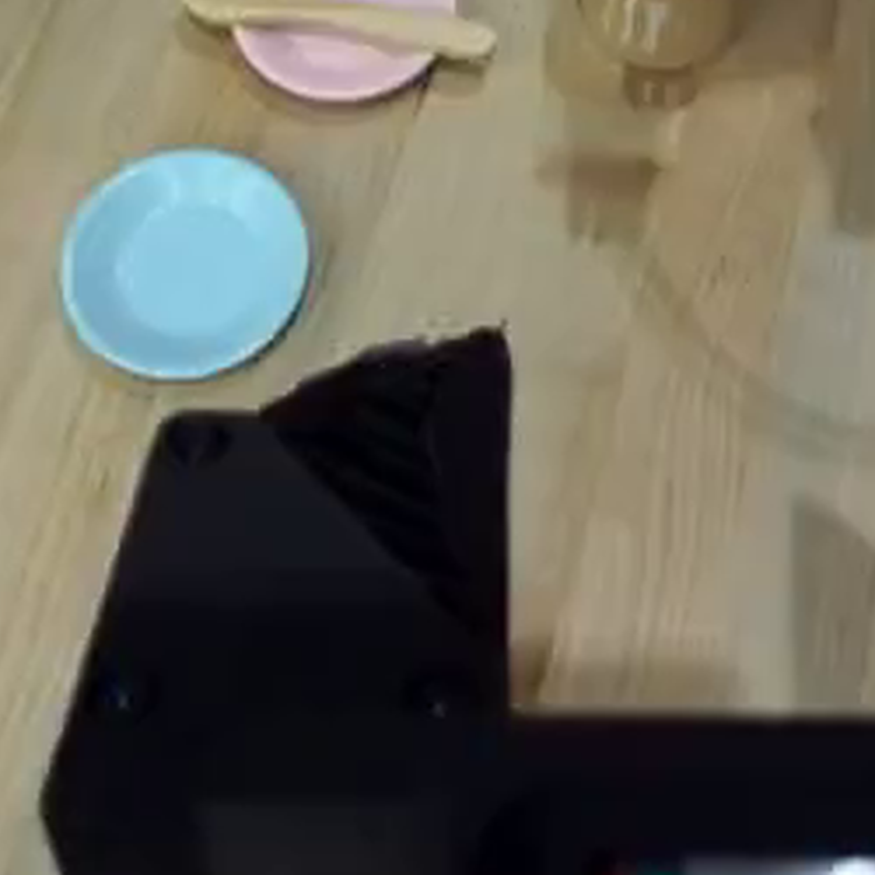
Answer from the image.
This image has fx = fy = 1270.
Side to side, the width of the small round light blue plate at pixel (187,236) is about 7.7 cm.
